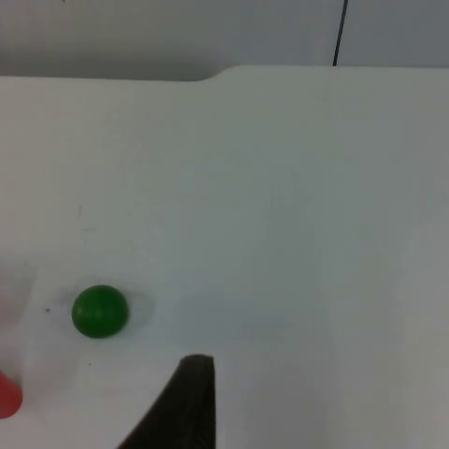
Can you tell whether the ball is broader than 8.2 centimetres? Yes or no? No.
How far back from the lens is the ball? 45.7 centimetres.
